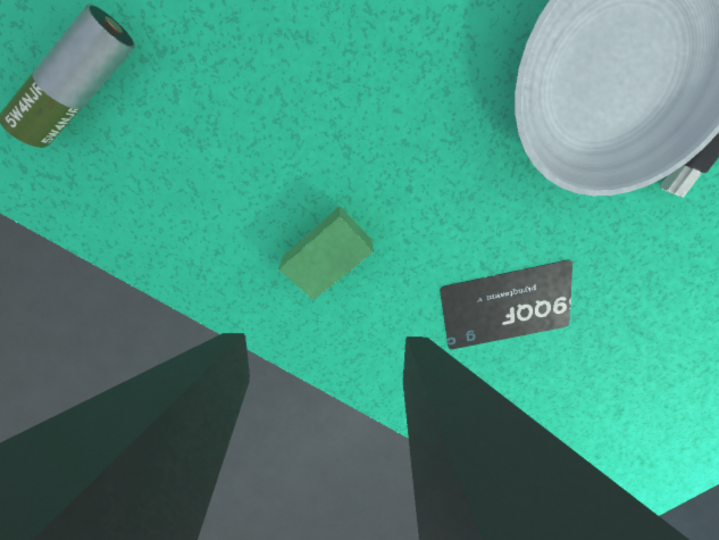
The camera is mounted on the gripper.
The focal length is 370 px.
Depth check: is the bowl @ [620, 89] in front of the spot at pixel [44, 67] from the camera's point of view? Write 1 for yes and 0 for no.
0

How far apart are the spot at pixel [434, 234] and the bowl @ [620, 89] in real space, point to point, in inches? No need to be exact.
5 in

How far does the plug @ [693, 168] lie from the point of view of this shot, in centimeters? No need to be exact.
20 cm

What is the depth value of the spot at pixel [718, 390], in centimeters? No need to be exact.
30 cm

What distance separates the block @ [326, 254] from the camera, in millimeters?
209 mm

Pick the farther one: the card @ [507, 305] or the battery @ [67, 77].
the card

